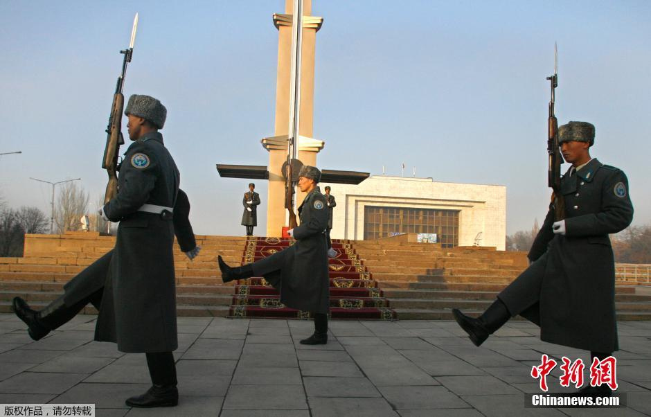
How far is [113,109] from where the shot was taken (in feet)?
14.4

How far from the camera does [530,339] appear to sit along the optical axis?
6.47m

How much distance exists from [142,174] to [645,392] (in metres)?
3.89

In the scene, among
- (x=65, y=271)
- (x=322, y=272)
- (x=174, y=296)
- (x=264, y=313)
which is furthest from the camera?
(x=65, y=271)

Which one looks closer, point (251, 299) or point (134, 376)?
point (134, 376)

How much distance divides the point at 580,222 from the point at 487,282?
8.68m

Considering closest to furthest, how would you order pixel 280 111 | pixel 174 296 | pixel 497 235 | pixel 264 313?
1. pixel 174 296
2. pixel 264 313
3. pixel 280 111
4. pixel 497 235

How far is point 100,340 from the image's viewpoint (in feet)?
11.3

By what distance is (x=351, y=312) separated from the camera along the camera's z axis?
8305 millimetres

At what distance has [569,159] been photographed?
392 centimetres

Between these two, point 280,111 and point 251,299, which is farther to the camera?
point 280,111

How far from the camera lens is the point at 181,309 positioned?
26.4 feet

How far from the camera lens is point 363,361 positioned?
493 cm

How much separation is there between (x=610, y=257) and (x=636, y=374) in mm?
1559

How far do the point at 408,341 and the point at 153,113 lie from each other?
404cm

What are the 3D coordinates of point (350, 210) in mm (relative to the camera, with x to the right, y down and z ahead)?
(2482, 245, 53219)

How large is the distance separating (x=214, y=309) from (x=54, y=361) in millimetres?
3698

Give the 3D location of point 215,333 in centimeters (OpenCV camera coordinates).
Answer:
(-134, 152, 642)

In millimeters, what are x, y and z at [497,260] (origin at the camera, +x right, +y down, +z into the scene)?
(4917, 1494, 15062)

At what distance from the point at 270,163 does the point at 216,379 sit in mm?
18671

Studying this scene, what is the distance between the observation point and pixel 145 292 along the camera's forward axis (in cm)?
331

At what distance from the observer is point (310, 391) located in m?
3.74

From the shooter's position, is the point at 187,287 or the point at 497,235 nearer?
the point at 187,287
